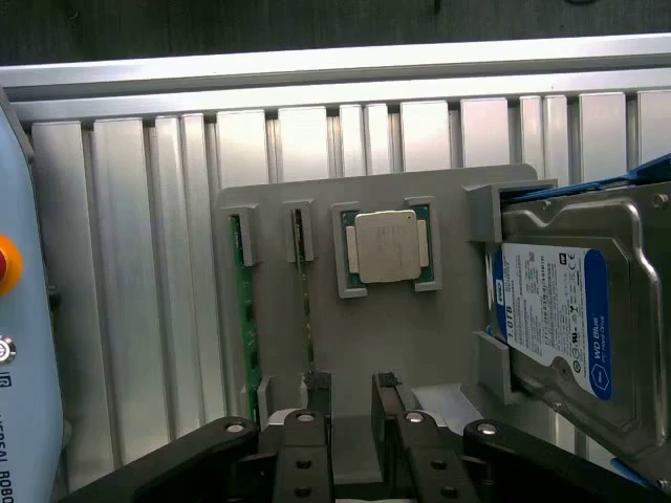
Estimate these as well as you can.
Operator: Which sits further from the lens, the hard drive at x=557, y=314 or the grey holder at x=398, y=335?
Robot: the grey holder
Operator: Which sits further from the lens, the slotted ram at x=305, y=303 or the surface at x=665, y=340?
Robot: the slotted ram at x=305, y=303
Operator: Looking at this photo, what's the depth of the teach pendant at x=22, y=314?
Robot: 23.4 cm
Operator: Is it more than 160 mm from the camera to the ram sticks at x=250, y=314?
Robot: yes
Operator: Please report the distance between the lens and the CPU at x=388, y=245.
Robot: 25.2 cm
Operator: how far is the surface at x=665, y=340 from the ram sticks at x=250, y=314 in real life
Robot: 20.2 cm
